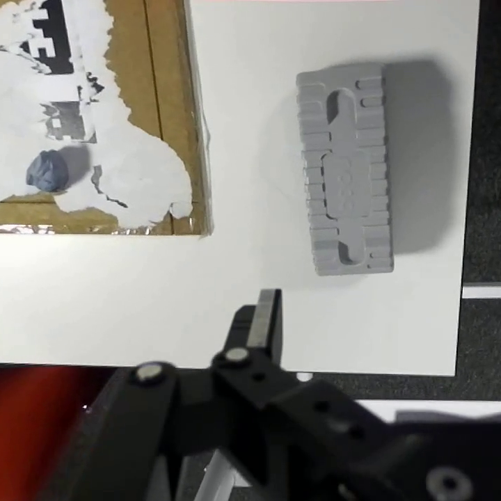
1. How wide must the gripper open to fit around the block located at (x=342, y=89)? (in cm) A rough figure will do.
5
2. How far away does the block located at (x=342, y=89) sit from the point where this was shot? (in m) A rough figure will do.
0.29
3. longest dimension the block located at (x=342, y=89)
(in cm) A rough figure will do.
13
